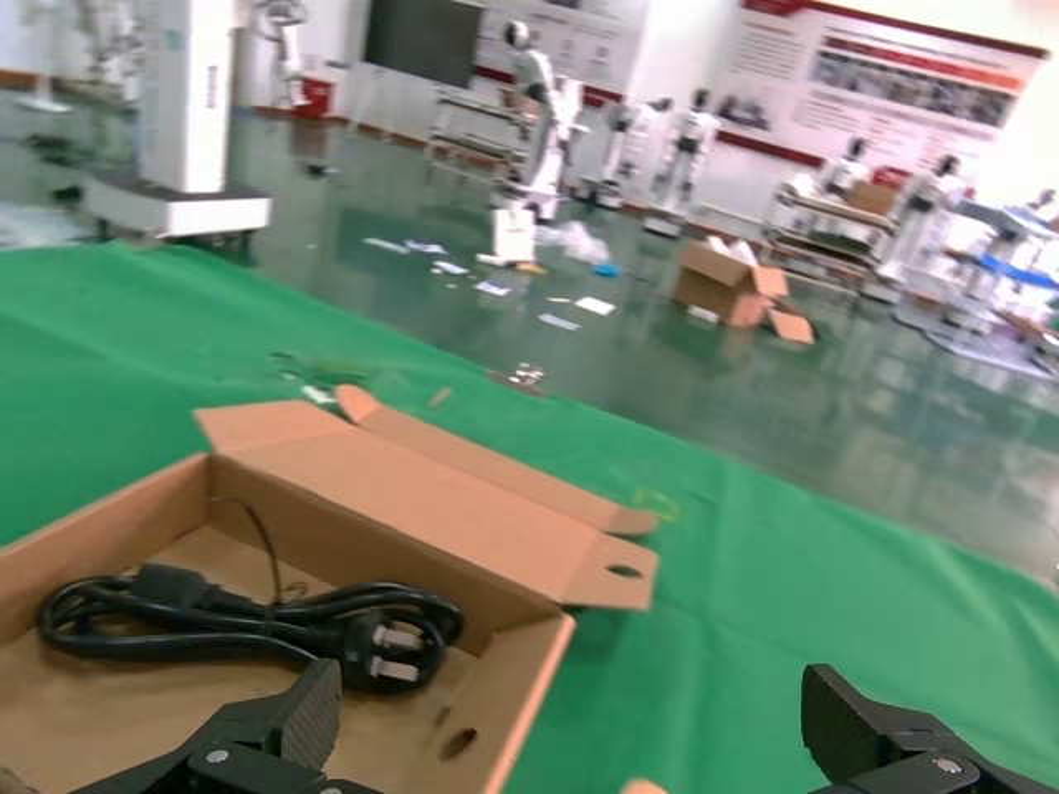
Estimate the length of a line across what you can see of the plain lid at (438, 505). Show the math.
Actual size ~ 32.0 cm
Opposite edges: (210, 409), (651, 596)
Apparent size = sqrt((651 - 210)**2 + (596 - 409)**2) = 479 px
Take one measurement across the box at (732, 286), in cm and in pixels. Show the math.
Actual size ~ 60.3 cm
Opposite edges: (680, 263), (769, 303)
Apparent size = sqrt((769 - 680)**2 + (303 - 263)**2) = 98 px
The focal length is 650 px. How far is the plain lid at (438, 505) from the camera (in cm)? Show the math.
Distance = focal length * actual size / apparent size = 650 * 32.0 / 479 = 43.4 cm
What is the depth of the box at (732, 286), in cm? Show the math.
Distance = focal length * actual size / apparent size = 650 * 60.3 / 98 = 399.9 cm
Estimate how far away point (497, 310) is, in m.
3.311
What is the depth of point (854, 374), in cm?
383.4
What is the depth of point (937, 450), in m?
3.134
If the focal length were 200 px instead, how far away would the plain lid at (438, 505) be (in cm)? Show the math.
Distance = focal length * actual size / apparent size = 200 * 32.0 / 479 = 13.4 cm
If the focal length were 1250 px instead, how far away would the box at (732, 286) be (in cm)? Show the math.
Distance = focal length * actual size / apparent size = 1250 * 60.3 / 98 = 769.1 cm
